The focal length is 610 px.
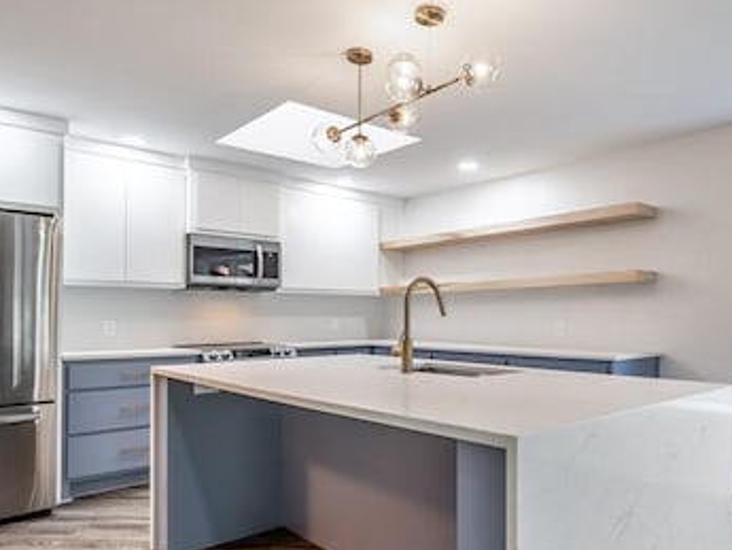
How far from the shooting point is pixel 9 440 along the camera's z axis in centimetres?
353

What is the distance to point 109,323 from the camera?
4.68 meters

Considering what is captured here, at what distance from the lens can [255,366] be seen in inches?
112

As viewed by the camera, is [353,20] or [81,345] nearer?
[353,20]

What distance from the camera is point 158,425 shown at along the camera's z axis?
2.86 meters

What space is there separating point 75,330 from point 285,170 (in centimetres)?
195

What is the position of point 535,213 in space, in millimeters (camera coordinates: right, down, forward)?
(1370, -480, 4832)

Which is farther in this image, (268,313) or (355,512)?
(268,313)

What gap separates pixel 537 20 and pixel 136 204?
3.11 meters

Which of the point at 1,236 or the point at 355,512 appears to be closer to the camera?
the point at 355,512

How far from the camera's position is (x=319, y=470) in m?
2.87

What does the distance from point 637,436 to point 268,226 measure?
13.3ft

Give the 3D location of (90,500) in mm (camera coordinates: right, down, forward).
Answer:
(-1687, 1412, 3938)

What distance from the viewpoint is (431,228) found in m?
5.83

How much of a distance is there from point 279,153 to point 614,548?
154 inches

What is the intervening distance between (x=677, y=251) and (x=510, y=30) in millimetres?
2059

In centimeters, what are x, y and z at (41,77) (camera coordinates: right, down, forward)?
(-156, -94, 333)

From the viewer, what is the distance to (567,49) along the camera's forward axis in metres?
2.71

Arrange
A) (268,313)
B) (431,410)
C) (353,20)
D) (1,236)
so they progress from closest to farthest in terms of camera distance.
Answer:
(431,410) < (353,20) < (1,236) < (268,313)

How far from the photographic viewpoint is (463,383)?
205 centimetres

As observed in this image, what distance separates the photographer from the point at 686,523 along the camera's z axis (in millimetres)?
1573

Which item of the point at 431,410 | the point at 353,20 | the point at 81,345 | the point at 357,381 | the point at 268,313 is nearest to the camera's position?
the point at 431,410

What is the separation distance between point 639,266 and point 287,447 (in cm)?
261
